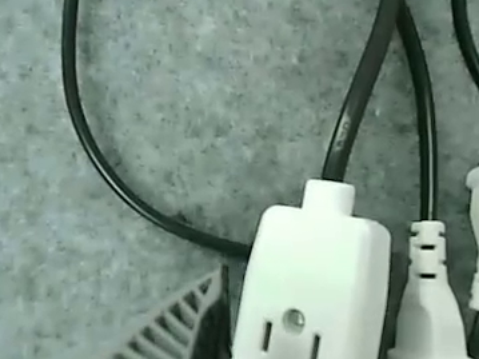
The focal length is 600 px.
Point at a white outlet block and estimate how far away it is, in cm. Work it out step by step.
Pixel: (307, 324)
Endpoints: (241, 303), (384, 323)
Apparent span = sqrt((384 - 241)^2 + (323 - 303)^2) = 144 px
Physical span ≈ 3.0 cm
Distance = focal length * physical span / apparent span = 600 * 3.0 / 144 = 12.5 cm
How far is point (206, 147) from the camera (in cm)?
14.9
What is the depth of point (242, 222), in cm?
15.0
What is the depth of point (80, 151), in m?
0.143
